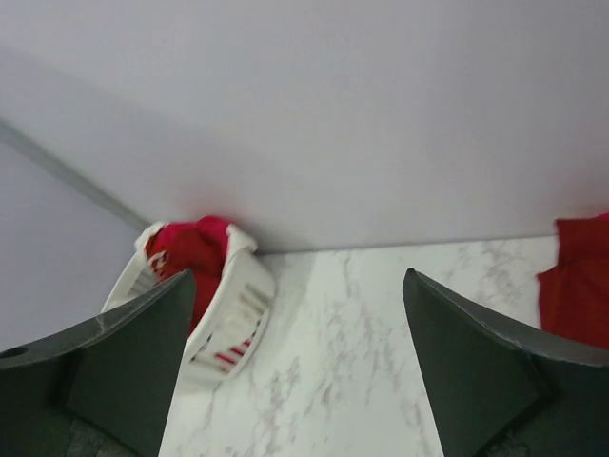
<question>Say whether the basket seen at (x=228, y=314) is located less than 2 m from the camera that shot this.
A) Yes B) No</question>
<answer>A</answer>
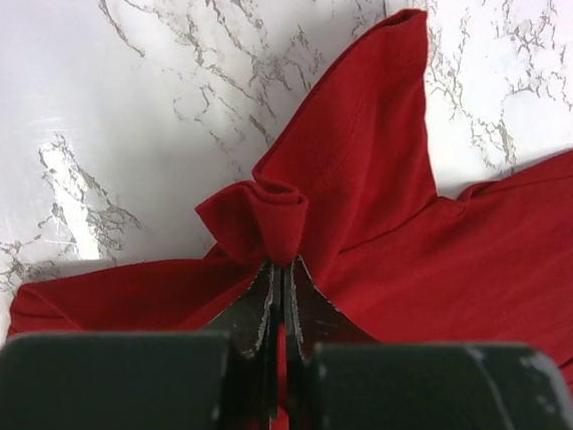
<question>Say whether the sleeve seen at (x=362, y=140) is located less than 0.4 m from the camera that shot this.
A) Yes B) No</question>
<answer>A</answer>
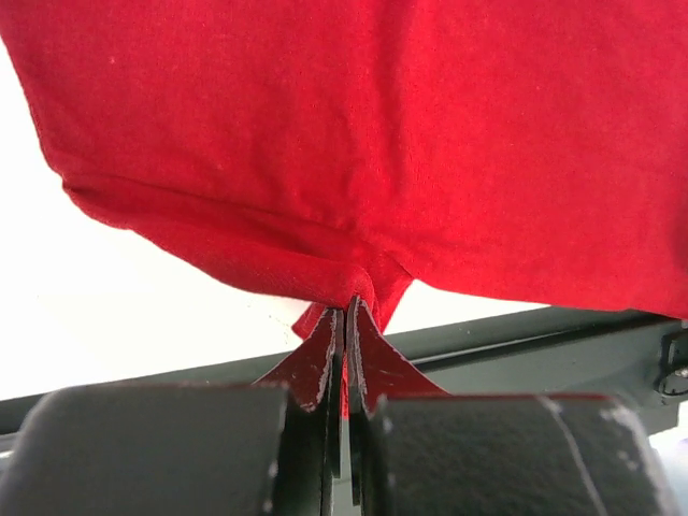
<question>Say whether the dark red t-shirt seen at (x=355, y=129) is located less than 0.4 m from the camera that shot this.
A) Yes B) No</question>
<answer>A</answer>
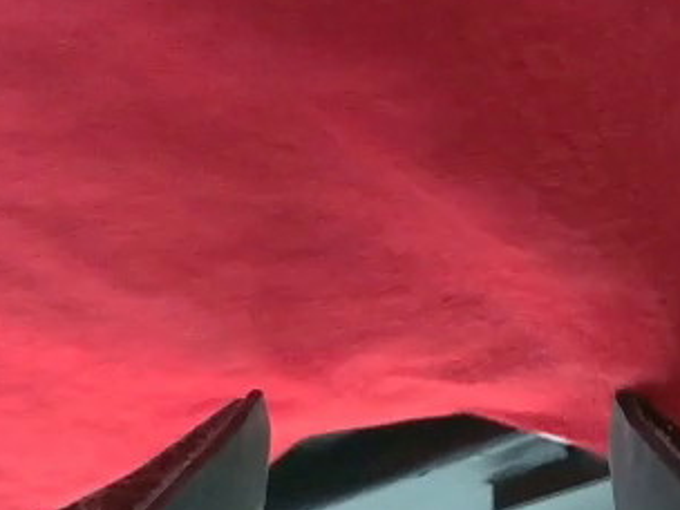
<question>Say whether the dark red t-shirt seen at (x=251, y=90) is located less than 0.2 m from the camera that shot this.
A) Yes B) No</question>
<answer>A</answer>
